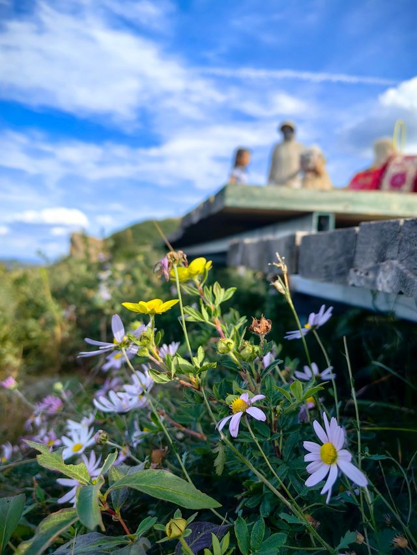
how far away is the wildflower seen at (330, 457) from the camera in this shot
Around 345 millimeters.

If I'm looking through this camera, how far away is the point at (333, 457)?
Around 343 millimeters.

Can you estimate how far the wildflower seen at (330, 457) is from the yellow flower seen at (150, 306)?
Around 133 millimeters.

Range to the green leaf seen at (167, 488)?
Around 345 millimeters.

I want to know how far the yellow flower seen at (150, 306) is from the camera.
Around 382 millimeters.

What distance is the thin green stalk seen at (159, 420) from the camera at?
Around 394 millimeters.

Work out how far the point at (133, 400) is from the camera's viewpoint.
Around 474 millimeters.

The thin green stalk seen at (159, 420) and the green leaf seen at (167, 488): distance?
Around 56 millimeters.

